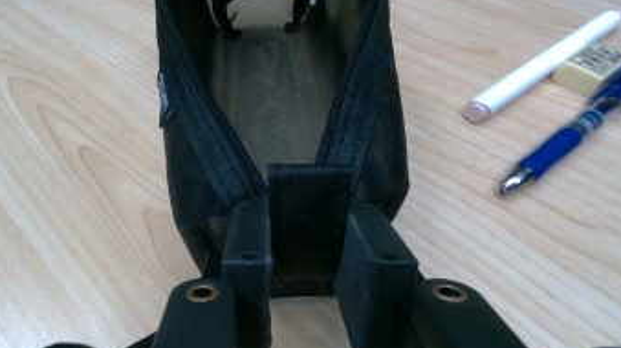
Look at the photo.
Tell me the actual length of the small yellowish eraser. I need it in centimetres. 3.4 cm
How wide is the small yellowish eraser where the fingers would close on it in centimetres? 2.4 cm
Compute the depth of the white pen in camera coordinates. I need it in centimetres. 21.5 cm
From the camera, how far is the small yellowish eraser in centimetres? 21.3 cm
